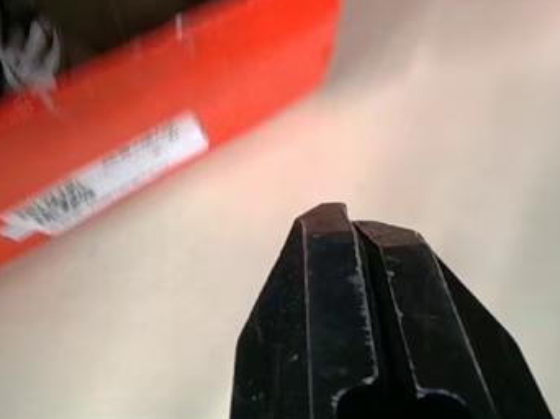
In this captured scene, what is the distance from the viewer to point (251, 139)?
0.637ft

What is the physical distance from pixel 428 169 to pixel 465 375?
13.1cm

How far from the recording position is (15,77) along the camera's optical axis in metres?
0.174

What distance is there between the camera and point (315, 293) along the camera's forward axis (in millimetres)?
72

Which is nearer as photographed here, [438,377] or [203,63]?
[438,377]

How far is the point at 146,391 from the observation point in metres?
0.180

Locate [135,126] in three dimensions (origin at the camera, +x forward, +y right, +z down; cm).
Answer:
(15.7, -3.4, -2.0)

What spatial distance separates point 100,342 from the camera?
18.2 centimetres

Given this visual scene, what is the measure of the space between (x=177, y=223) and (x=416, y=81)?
8.3 centimetres

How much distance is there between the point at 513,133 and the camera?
0.191m

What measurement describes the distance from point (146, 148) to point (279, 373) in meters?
0.116

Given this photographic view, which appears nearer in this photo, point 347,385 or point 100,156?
point 347,385

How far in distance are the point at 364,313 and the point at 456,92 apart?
142 millimetres

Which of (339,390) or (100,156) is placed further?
(100,156)

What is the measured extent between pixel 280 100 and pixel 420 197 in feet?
0.159

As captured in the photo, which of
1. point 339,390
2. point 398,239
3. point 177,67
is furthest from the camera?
point 177,67

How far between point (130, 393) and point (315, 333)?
0.127 meters

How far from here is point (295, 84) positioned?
7.07 inches

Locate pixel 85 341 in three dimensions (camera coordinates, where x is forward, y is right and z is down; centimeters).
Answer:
(18.3, -5.4, 3.6)

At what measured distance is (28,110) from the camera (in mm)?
133

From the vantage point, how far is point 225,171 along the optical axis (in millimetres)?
193

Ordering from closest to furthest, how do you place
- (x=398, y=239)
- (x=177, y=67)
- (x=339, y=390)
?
(x=339, y=390), (x=398, y=239), (x=177, y=67)

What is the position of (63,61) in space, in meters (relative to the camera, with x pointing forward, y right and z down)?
(0.162, -0.053, -0.037)
